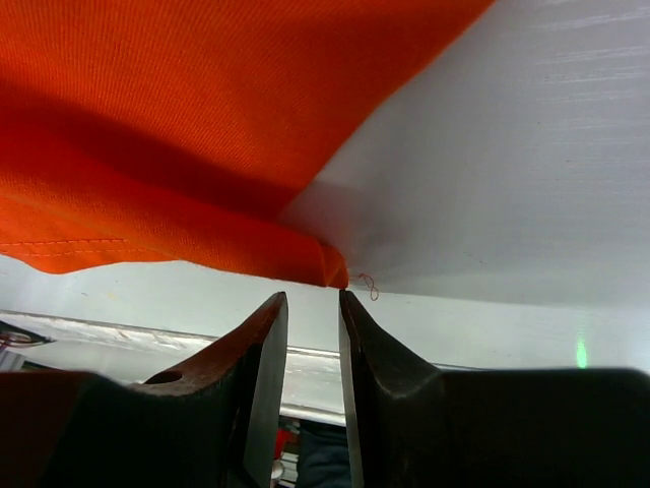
Relative to the camera, the orange cloth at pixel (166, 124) sits at a depth of eighty-four millimetres.
The lateral move that lines the hand up with the orange cloth is twenty-nine millimetres left.
